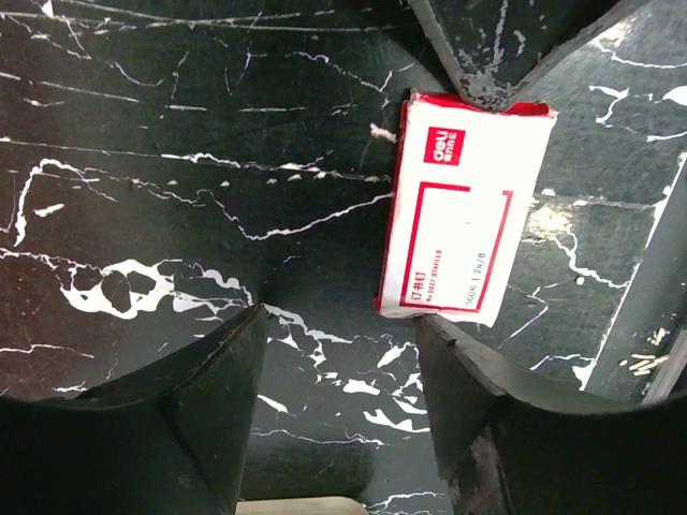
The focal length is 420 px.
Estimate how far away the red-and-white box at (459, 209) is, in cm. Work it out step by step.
Actual size ~ 4.0 cm
Opposite edges: (392, 200), (525, 218)
Apparent size = sqrt((525 - 392)**2 + (218 - 200)**2) = 134 px
Distance = focal length * actual size / apparent size = 420 * 4.0 / 134 = 12.5 cm
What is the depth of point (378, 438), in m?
0.181
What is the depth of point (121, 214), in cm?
14.0
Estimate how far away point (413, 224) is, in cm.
12.5
